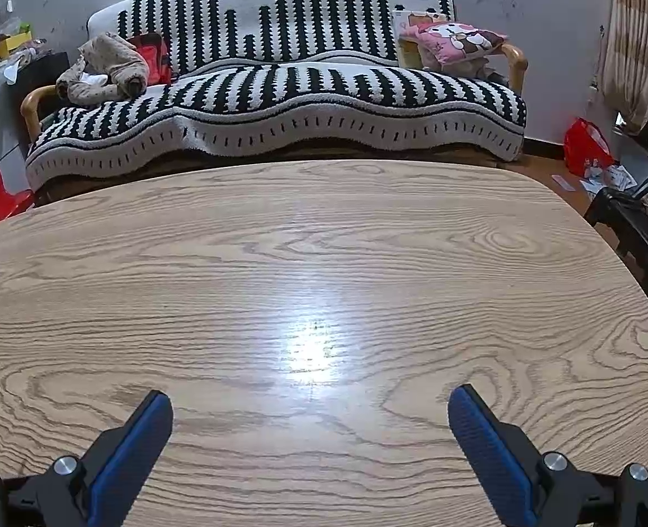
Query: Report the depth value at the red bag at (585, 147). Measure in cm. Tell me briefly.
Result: The distance from the camera to the red bag at (585, 147) is 152.3 centimetres.
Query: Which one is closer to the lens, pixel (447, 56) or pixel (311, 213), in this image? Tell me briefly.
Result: Measured from the camera, the closer of pixel (447, 56) and pixel (311, 213) is pixel (311, 213).
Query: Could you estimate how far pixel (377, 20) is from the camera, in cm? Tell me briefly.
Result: Relative to the camera, pixel (377, 20) sits at a depth of 112.0 centimetres.
